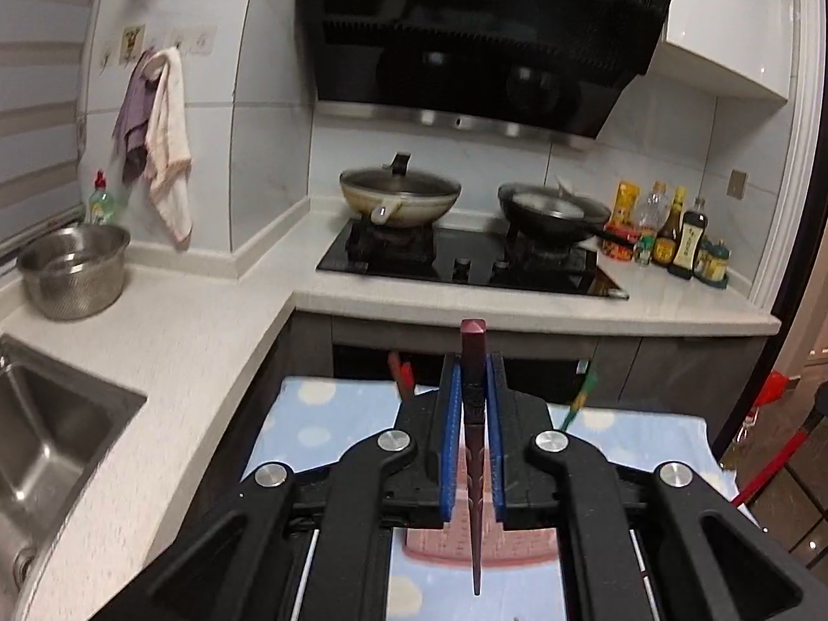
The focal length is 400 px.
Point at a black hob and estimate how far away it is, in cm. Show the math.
Location: (426, 254)
Opposite edges: (333, 242), (597, 266)
Span in the image = sqrt((597 - 333)**2 + (266 - 242)**2) = 265 px
Physical span ~ 71.6 cm
Distance = focal length * physical span / span in the image = 400 * 71.6 / 265 = 108.1 cm
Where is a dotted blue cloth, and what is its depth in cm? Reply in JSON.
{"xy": [314, 419], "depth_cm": 51.0}
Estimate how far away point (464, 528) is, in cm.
31.6
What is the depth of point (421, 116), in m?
1.177
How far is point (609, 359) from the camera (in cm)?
91.5
